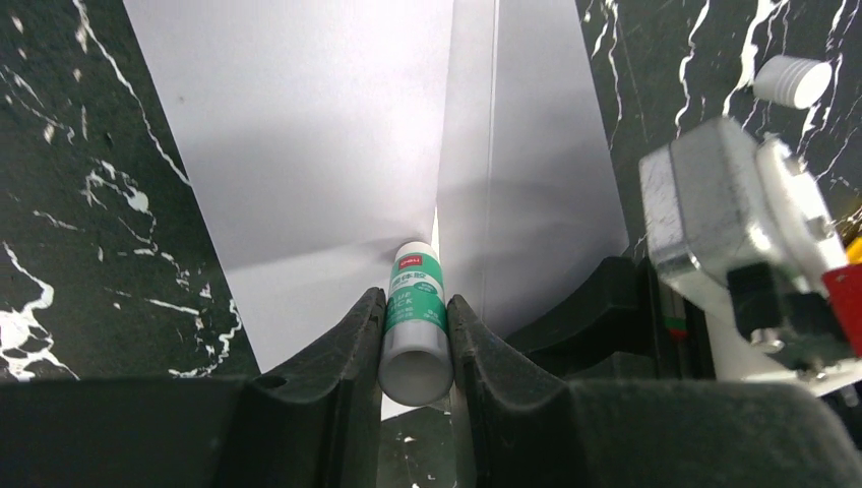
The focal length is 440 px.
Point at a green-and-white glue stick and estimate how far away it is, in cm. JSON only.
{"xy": [416, 314], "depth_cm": 12.3}
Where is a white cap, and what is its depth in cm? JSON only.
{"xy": [793, 82], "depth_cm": 19.6}
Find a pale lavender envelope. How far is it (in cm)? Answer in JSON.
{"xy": [305, 132], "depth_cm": 14.8}
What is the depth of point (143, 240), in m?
0.148
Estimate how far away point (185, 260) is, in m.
0.157
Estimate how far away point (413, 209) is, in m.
0.178
